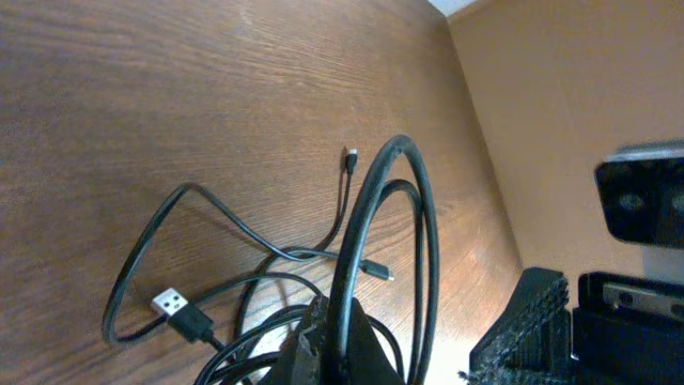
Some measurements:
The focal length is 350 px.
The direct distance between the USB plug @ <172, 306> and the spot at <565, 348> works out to 196 mm.
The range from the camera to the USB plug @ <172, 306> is 168 mm.
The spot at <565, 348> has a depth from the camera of 172 mm.
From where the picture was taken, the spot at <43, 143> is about 151 mm away.
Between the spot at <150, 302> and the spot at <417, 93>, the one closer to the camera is the spot at <150, 302>.
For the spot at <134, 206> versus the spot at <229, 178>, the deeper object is the spot at <229, 178>.
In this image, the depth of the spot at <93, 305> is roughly 150 mm.
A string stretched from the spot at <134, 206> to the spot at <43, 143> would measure 45 mm.
